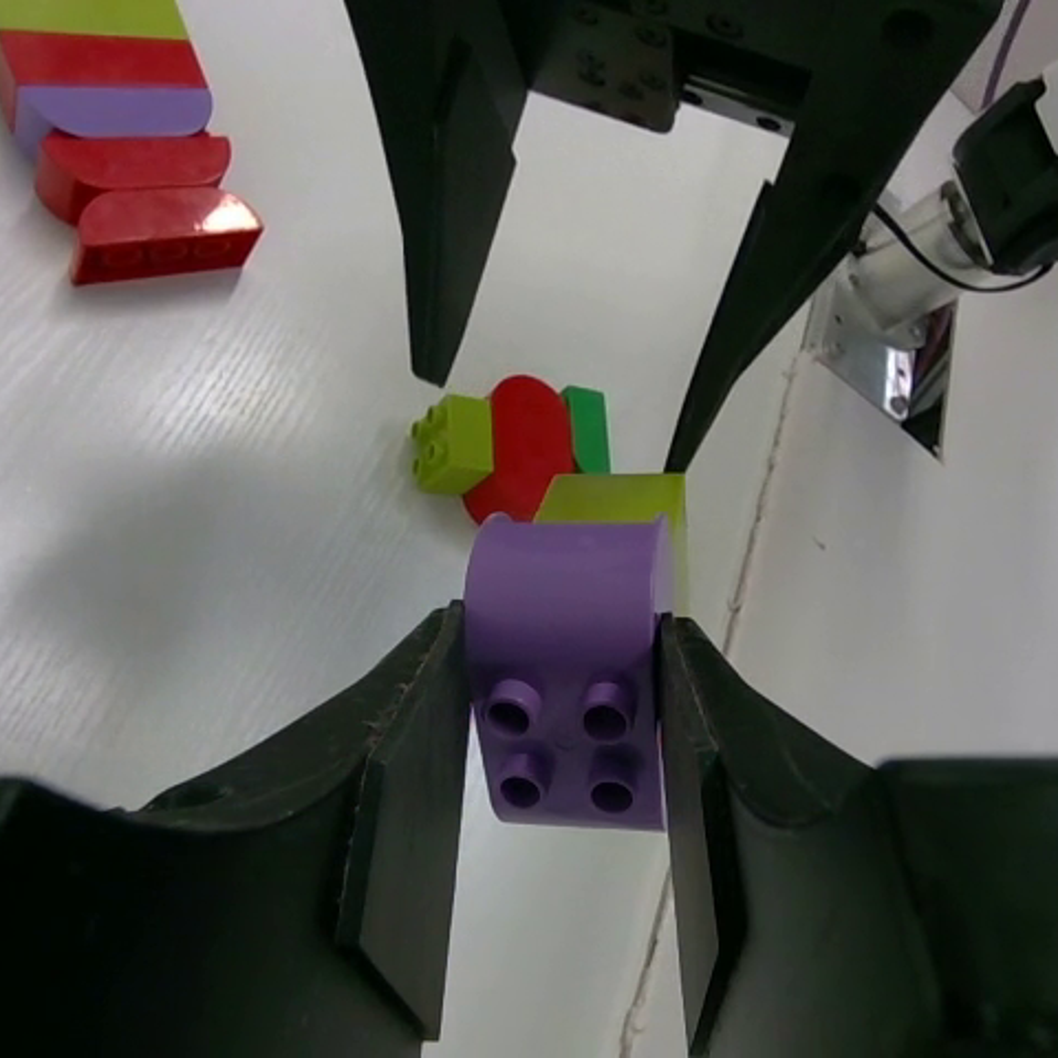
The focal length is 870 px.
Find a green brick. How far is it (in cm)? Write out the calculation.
Location: (452, 441)
Edges: (452, 395), (452, 494)
Size in pixels = 494 - 395 = 99 px
True size ≈ 4.0 cm
Depth = focal length · true size / size in pixels = 870 · 4.0 / 99 = 35.2 cm
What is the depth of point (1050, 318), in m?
0.736
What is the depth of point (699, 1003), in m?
0.090
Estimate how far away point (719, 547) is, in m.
0.439
